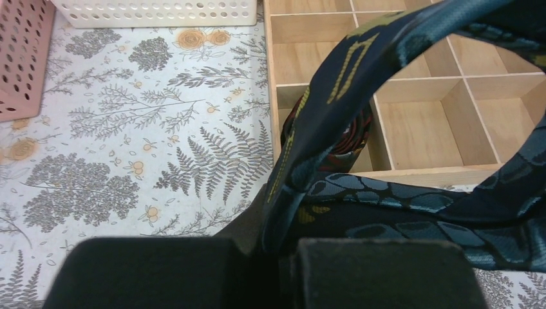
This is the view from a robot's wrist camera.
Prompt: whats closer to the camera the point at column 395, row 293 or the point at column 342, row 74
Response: point at column 395, row 293

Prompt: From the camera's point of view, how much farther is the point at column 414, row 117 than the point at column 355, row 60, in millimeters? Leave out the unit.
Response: 282

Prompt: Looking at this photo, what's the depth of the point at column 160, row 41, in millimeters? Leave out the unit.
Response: 397

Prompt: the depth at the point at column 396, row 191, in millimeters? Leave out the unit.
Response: 113

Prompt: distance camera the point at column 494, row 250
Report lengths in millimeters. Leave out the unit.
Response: 86

